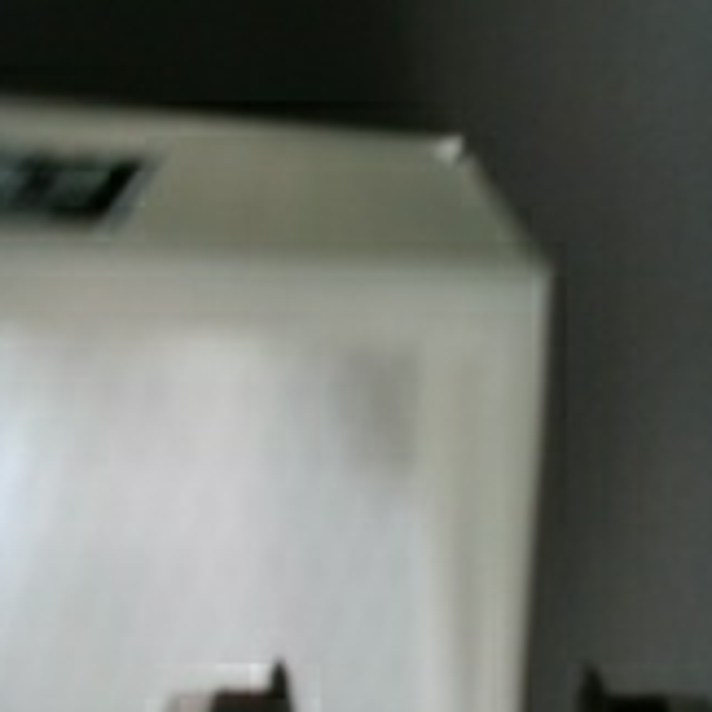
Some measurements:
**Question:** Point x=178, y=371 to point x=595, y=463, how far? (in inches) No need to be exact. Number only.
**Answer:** 3

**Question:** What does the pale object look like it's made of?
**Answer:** It could be plastic or painted metal, but the photo is too blurry to be sure.

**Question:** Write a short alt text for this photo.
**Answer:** Blurry close-up of a pale, boxy object's corner

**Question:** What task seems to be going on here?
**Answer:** It isn't clear, but the gripper seems to be held near a pale, boxy object.

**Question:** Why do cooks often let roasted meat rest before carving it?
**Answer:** Resting helps the meat hold on to more of its juices when it's cut.

